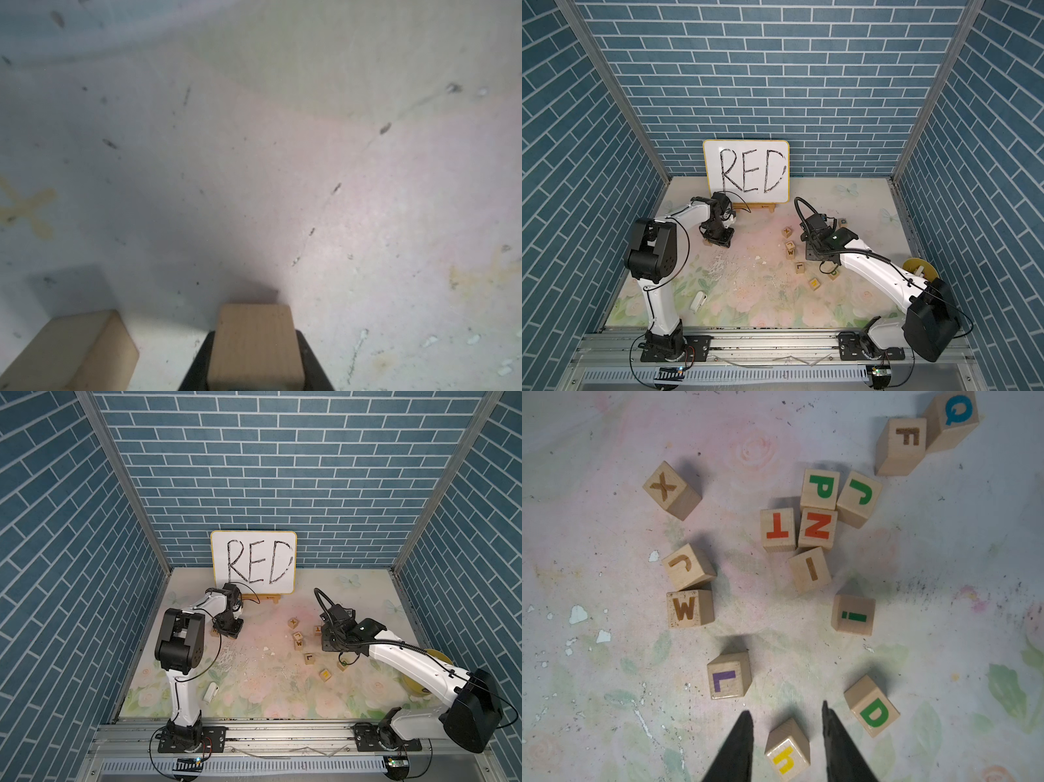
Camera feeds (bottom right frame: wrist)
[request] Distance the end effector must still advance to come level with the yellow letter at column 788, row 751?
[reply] 1.9 inches.
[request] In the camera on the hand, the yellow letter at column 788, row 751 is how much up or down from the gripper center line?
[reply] 4.3 inches down.
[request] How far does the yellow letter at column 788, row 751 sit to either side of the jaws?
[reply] 0.2 inches right.
